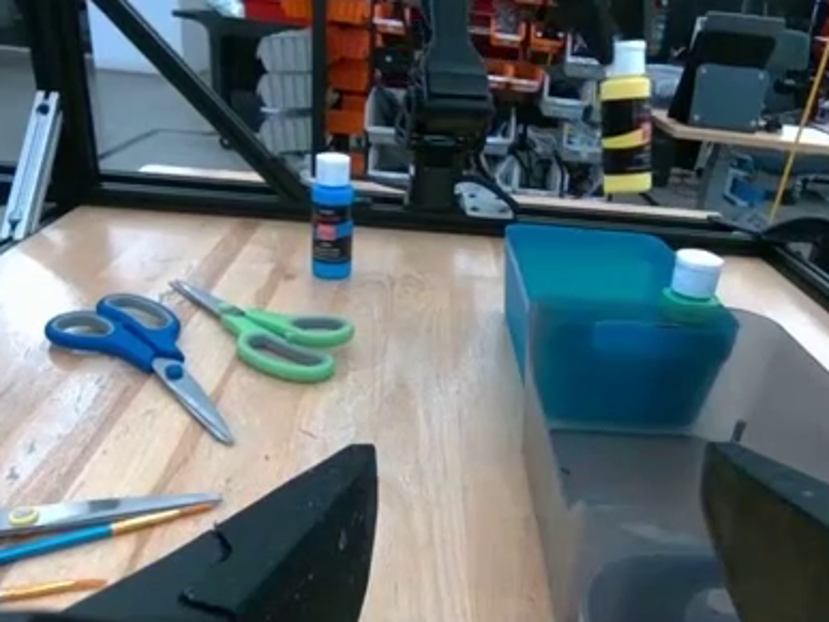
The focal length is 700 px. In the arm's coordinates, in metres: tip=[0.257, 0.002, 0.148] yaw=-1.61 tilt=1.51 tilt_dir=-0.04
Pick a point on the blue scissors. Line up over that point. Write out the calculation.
Blue scissors: pixel (131, 329)
Spot straight below the gripper: below the picture
Gap right in the picture ≈ -0.222 m
Gap up in the picture ≈ 0.327 m
Picture right, in the arm's axes = (cos(yaw), sin(yaw)) = (cos(-1.61), sin(-1.61)) = (-0.039, -0.999)
Picture up, in the arm's axes = (-sin(yaw), cos(yaw)) = (0.999, -0.039)
Move = gap right · picture right + gap up · picture up = -0.222 · (-0.039, -0.999) + 0.327 · (0.999, -0.039) = (0.335, 0.209) m
Target = tip + move = (0.257, 0.002) + (0.335, 0.209) = (0.592, 0.211) m
Distance to move = √(0.335² + 0.209²) = 0.395 m
Already lined up (within 0.02 m)? 0.395 ≥ 0.02, so no
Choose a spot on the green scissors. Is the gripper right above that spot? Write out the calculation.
Green scissors: pixel (279, 337)
Spot straight below the gripper: below the picture
Gap right in the picture ≈ -0.127 m
Gap up in the picture ≈ 0.334 m
Picture right, in the arm's axes = (cos(yaw), sin(yaw)) = (cos(-1.61), sin(-1.61)) = (-0.039, -0.999)
Picture up, in the arm's axes = (-sin(yaw), cos(yaw)) = (0.999, -0.039)
Move = gap right · picture right + gap up · picture up = -0.127 · (-0.039, -0.999) + 0.334 · (0.999, -0.039) = (0.339, 0.114) m
Target = tip + move = (0.257, 0.002) + (0.339, 0.114) = (0.596, 0.116) m
Distance to move = √(0.339² + 0.114²) = 0.358 m
Lined up (within 0.02 m)? 0.358 ≥ 0.02, so no
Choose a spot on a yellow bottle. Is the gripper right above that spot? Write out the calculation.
Yellow bottle: pixel (626, 89)
Spot straight below the gripper: below the picture
Gap right in the picture ≈ 0.091 m
Gap up in the picture ≈ 0.405 m
Picture right, in the arm's axes = (cos(yaw), sin(yaw)) = (cos(-1.61), sin(-1.61)) = (-0.039, -0.999)
Picture up, in the arm's axes = (-sin(yaw), cos(yaw)) = (0.999, -0.039)
Move = gap right · picture right + gap up · picture up = 0.091 · (-0.039, -0.999) + 0.405 · (0.999, -0.039) = (0.401, -0.107) m
Target = tip + move = (0.257, 0.002) + (0.401, -0.107) = (0.658, -0.105) m
Distance to move = √(0.401² + (-0.107)²) = 0.415 m
Lined up (within 0.02 m)? 0.415 ≥ 0.02, so no
